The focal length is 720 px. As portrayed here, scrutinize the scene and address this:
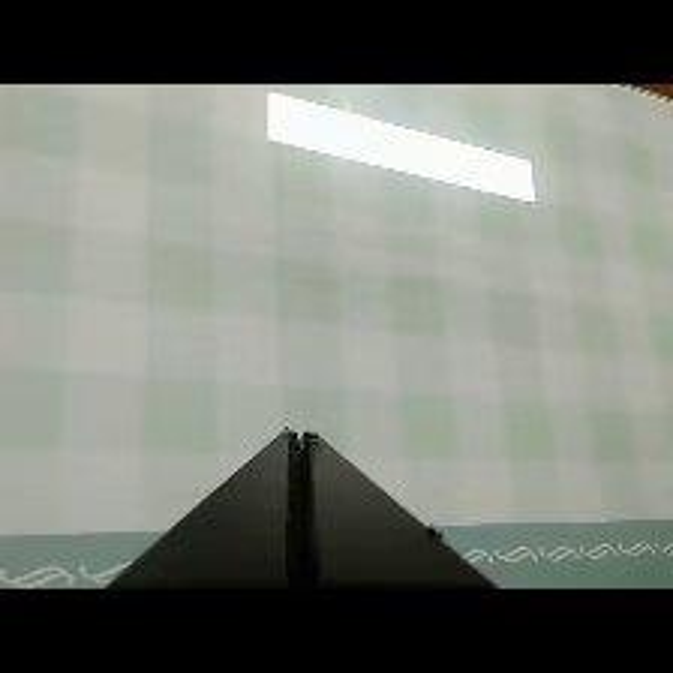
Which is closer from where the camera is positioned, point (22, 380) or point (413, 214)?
point (22, 380)

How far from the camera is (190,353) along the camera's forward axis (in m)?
0.389

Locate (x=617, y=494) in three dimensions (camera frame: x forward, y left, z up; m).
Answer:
(0.492, -0.207, -0.100)

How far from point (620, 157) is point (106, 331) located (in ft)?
1.483

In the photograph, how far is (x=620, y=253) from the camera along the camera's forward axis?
56.2cm

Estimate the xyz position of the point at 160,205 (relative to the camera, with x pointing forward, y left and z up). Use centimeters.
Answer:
(40.6, 8.6, 8.0)

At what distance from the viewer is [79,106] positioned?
1.315 feet

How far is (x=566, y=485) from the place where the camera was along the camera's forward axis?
475 mm

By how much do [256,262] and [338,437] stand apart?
112mm

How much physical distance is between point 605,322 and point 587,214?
89mm

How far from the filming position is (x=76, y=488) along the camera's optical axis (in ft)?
1.136

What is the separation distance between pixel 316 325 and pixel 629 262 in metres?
0.285

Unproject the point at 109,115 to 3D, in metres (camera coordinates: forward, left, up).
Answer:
(0.408, 0.115, 0.132)

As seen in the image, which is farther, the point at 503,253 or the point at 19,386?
the point at 503,253

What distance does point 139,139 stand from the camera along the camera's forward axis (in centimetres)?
41.1

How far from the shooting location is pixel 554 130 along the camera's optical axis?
0.571m

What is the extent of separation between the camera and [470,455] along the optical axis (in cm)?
44.9

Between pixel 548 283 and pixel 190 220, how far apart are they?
263mm

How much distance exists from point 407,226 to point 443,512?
0.185 metres

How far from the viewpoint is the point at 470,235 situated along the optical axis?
49.9 centimetres
